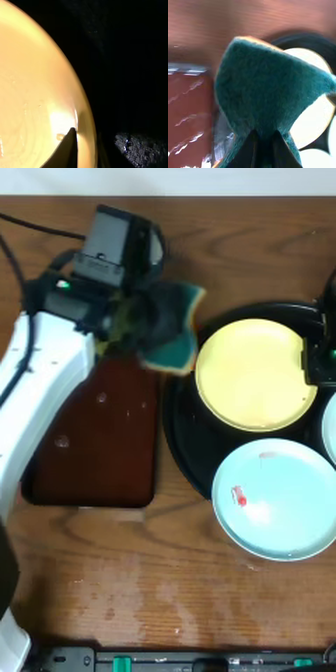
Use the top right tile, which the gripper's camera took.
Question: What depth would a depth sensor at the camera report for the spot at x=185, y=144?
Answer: It's 0.24 m away.

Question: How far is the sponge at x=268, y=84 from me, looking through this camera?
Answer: I'd estimate 0.08 m.

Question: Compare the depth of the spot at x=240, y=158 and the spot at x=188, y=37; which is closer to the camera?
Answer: The spot at x=240, y=158, it seems.

